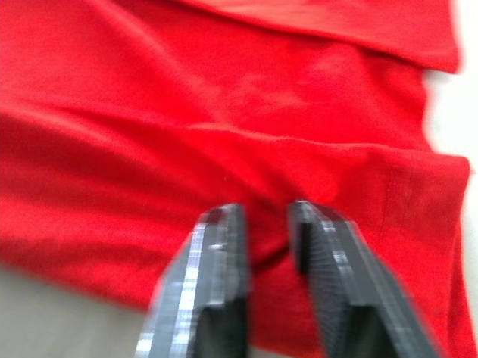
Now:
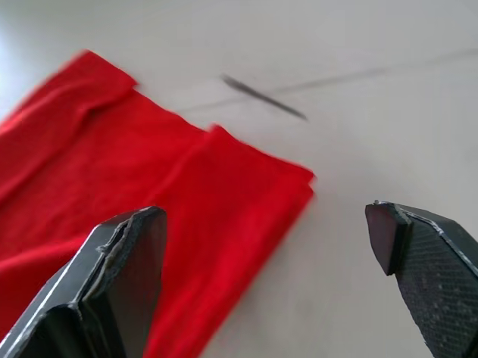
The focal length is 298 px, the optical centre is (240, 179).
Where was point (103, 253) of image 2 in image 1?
on the gripper
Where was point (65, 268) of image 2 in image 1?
on the gripper
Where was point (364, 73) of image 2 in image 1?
out of view
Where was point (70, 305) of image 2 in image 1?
on the gripper
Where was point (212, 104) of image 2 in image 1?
out of view
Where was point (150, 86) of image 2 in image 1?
out of view
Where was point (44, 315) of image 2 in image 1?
on the gripper
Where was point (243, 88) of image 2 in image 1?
out of view
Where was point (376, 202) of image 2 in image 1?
on the gripper
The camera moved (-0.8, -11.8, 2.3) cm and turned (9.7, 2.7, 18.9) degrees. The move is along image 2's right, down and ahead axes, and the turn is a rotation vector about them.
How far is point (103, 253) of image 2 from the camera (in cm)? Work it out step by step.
Same point in image 1: it moves with the camera, so can't triangulate
Depth by eye: about 6.3 cm
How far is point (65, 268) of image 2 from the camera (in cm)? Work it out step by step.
Same point in image 1: it moves with the camera, so can't triangulate
Depth by eye: about 6.2 cm
